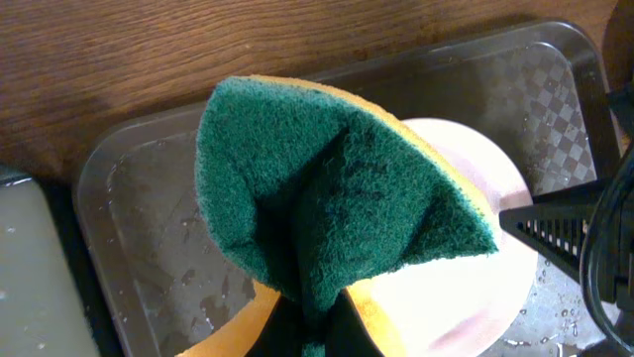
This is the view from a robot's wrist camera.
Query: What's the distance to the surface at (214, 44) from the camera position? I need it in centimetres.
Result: 23
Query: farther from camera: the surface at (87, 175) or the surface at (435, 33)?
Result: surface at (435, 33)
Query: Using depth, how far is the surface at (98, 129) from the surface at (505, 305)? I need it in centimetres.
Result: 33
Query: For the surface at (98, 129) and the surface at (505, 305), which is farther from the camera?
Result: surface at (505, 305)
